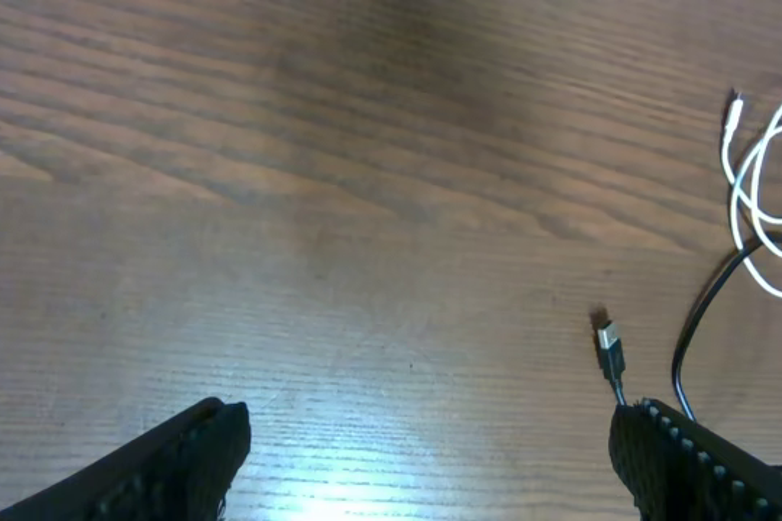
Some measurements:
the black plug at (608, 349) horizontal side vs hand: Right.
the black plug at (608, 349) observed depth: 10.8 in.
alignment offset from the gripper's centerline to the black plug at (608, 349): Right 4.0 in and down 3.7 in.
